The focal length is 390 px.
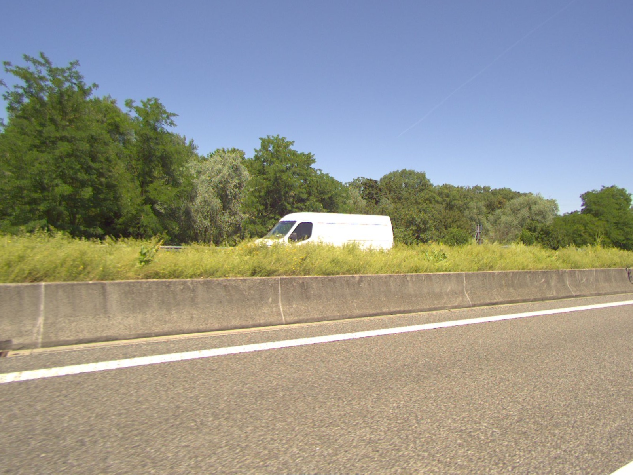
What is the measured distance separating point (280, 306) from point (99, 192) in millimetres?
23688

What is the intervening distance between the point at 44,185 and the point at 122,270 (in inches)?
911

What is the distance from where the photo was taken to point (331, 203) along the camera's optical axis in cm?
3706

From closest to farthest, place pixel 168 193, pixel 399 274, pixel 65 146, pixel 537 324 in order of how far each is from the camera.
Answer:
pixel 537 324
pixel 399 274
pixel 65 146
pixel 168 193

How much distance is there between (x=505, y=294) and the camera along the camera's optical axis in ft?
34.8

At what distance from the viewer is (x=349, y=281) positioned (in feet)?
26.5

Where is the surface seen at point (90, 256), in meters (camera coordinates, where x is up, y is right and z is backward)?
(-0.28, -3.57, -6.11)

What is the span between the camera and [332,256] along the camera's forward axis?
848 cm

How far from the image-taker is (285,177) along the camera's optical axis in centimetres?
3322

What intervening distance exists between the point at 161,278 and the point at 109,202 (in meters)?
24.6

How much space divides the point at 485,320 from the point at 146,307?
6.10 meters

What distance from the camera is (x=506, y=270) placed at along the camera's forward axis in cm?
1096

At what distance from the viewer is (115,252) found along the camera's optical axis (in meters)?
7.18

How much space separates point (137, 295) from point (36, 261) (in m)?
1.48

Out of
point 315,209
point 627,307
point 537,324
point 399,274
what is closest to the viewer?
point 537,324

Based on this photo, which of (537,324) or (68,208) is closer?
(537,324)

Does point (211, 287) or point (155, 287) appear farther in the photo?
point (211, 287)

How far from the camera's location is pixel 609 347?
19.0 ft

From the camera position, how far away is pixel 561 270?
12403mm

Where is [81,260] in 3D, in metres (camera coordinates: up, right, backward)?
(-0.35, -3.65, -6.01)

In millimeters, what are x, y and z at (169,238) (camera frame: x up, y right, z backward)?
(-89, -13124, -34726)

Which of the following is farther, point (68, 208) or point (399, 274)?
point (68, 208)

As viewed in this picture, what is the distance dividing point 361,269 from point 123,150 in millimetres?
27555
